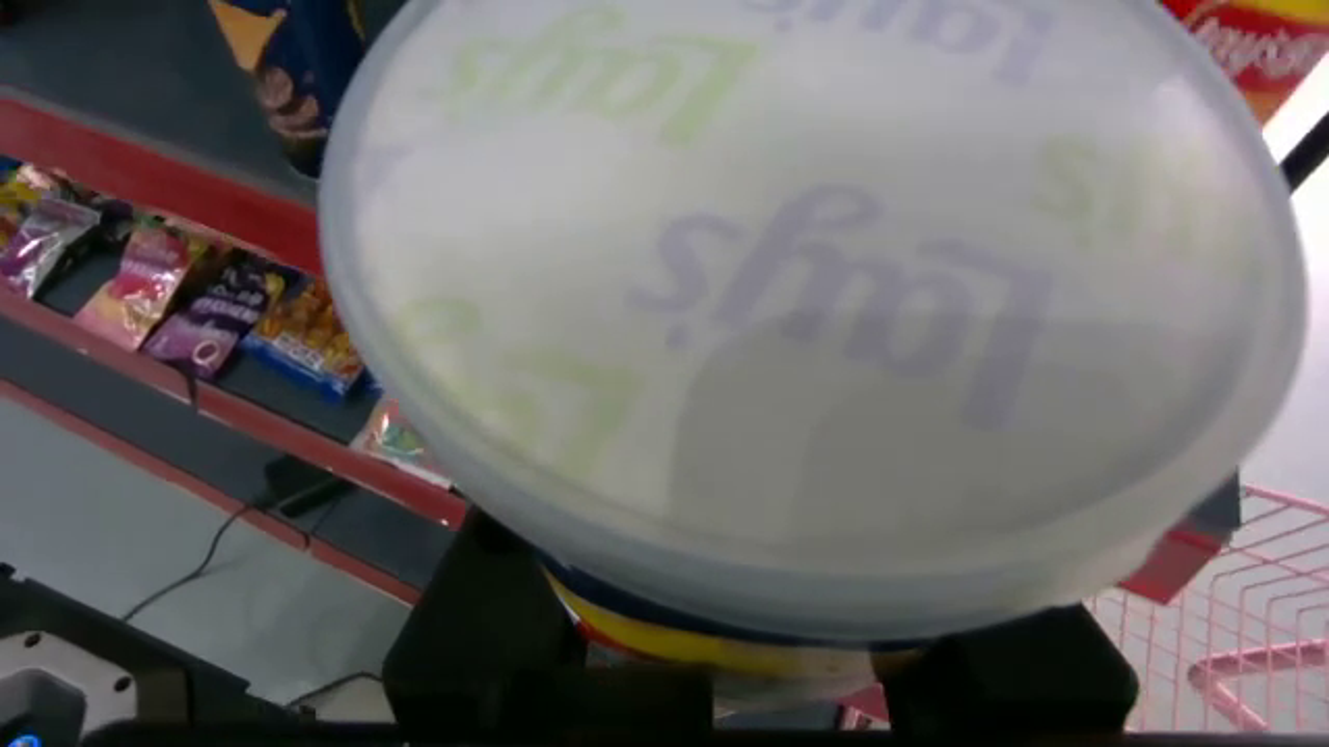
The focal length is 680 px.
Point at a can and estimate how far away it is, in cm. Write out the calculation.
Location: (293, 38)
Edge pixels: (257, 91), (364, 40)
Size in pixels = sqrt((364 - 257)**2 + (91 - 40)**2) = 119 px
Physical size ~ 5.7 cm
Depth = focal length * physical size / size in pixels = 680 * 5.7 / 119 = 32.6 cm
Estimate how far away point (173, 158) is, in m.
0.40
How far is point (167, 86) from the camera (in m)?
0.44
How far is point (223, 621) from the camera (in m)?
1.15
